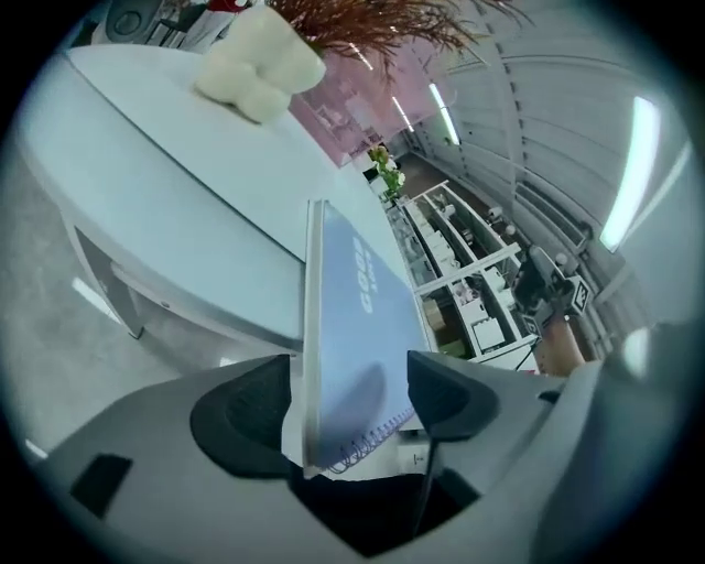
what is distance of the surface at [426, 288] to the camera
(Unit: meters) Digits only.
1.967
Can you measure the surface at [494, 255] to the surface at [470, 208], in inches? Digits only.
36.6
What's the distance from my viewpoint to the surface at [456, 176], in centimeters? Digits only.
341.9
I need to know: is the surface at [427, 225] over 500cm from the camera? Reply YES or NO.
NO.
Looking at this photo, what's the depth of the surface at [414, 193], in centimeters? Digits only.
396.5
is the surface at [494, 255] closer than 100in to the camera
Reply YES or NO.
YES.
